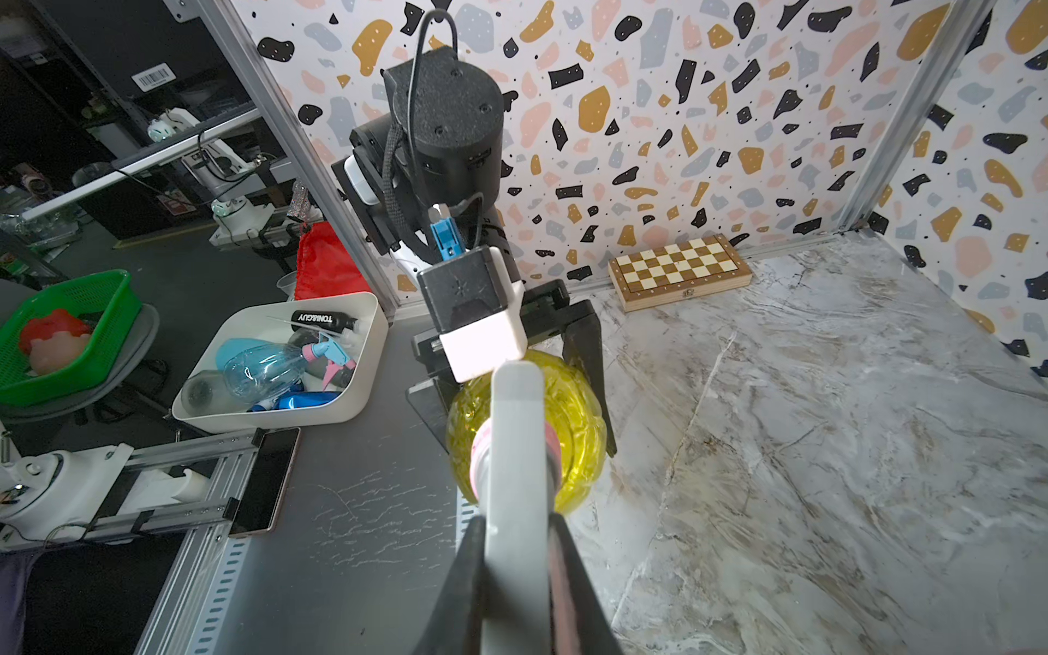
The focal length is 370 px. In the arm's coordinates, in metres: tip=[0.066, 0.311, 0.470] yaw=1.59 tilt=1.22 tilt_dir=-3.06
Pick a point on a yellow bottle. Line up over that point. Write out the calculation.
Yellow bottle: pixel (573, 408)
Where the gripper would land: (519, 534)
Gap right in the picture ≈ 0.017 m
Gap up in the picture ≈ 0.081 m
Picture right, in the arm's axes = (cos(yaw), sin(yaw)) = (cos(1.59), sin(1.59)) = (-0.019, 1.000)
Picture up, in the arm's axes = (-sin(yaw), cos(yaw)) = (-1.000, -0.019)
Move = gap right * picture right + gap up * picture up = 0.017 * (-0.019, 1.000) + 0.081 * (-1.000, -0.019) = (-0.081, 0.015) m
New position = tip + move = (0.066, 0.311) + (-0.081, 0.015) = (-0.015, 0.326) m
Distance to move = sqrt((-0.081)^2 + 0.015^2) = 0.082 m
Lined up to begin with (within 0.02 m)? 0.082 >= 0.02, so no
